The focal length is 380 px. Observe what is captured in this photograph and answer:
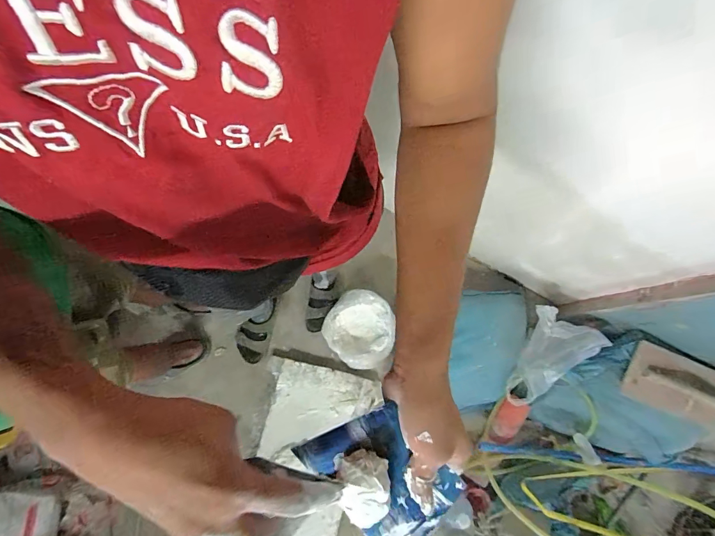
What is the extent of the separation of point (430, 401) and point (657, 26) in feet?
1.337

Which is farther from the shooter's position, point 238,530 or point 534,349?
point 534,349

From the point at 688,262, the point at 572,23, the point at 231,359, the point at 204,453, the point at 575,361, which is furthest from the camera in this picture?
the point at 231,359

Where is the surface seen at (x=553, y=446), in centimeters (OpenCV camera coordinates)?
(61.1, 55.8, 117.8)

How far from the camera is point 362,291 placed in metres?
1.185

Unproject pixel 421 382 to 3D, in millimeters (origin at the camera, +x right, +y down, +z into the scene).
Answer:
(52, 93, 307)

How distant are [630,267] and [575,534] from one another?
0.691m

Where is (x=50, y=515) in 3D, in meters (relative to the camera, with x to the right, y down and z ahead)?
(-0.879, 0.711, 1.079)

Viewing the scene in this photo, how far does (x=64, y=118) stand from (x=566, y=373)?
1185 mm

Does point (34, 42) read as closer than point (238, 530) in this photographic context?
Yes

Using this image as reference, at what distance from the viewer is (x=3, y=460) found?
1111mm

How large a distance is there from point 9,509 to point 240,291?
3.949ft

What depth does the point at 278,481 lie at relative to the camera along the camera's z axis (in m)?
0.234

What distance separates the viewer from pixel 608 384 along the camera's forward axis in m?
1.020

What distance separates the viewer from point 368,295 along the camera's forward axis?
1168 millimetres

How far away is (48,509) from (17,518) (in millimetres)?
68

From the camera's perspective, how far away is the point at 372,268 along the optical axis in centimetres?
140.9

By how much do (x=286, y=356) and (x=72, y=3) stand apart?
1.167m

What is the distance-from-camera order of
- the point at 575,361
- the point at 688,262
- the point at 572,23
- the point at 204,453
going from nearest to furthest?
the point at 204,453
the point at 572,23
the point at 688,262
the point at 575,361

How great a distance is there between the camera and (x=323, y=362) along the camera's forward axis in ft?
4.057

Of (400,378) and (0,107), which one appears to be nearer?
(0,107)

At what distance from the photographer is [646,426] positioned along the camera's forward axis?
102.5cm

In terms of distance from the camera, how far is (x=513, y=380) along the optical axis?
1175 millimetres
